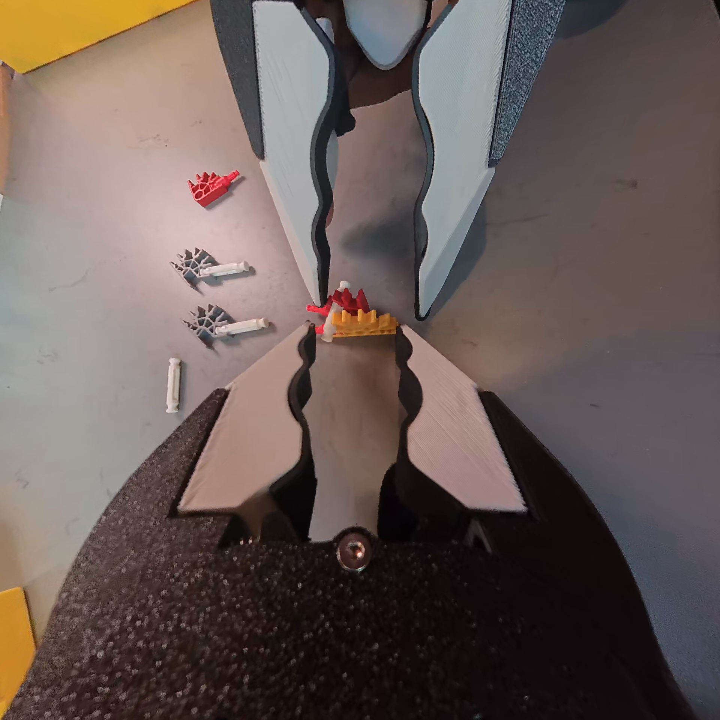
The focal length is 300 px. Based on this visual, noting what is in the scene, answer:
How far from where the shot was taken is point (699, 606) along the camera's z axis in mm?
106

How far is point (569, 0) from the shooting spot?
170mm

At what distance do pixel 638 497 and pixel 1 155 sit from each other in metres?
0.56

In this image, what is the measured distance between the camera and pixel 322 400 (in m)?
0.16

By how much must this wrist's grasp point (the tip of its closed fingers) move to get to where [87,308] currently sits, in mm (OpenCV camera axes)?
(-204, -25, 74)

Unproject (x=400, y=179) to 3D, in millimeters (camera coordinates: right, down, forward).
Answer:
(24, -106, 177)

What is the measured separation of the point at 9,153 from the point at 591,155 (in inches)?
19.91

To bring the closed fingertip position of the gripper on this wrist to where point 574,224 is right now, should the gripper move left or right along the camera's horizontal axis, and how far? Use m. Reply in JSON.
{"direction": "right", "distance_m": 0.103}

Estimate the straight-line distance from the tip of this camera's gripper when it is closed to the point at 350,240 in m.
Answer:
0.06

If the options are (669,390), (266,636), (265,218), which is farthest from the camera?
(265,218)

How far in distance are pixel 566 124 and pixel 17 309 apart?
0.41 m

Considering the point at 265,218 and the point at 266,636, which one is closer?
the point at 266,636

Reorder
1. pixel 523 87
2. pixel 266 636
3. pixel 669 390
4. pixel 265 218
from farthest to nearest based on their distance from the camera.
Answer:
1. pixel 265 218
2. pixel 669 390
3. pixel 523 87
4. pixel 266 636

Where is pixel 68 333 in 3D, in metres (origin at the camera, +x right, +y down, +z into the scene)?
(-0.219, -0.020, 0.227)

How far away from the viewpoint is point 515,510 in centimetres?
6.3

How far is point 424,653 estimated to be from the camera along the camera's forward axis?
41 millimetres

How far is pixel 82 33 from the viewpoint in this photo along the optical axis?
29.6 cm

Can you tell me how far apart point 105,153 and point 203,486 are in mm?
340

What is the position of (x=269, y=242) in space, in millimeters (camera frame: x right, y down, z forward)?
(-58, -75, 194)

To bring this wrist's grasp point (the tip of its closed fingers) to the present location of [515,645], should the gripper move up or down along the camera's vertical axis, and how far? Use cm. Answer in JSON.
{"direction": "down", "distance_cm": 5.4}

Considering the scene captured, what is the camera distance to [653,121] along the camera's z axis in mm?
145

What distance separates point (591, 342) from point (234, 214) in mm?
222

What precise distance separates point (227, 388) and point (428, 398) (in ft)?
0.21

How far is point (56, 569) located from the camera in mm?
184

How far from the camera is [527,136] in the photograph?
161 mm

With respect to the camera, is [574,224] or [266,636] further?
[574,224]

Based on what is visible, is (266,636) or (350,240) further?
(350,240)
